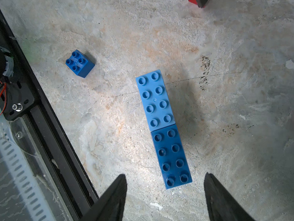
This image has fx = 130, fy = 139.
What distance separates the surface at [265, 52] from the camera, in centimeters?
19.2 centimeters.
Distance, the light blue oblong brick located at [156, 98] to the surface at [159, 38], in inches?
5.4 inches.
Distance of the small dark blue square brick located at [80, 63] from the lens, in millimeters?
235 millimeters.
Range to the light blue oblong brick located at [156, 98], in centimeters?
14.9 centimeters.
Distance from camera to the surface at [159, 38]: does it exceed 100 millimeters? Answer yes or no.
Yes.
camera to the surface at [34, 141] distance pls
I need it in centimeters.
27.3 centimeters.
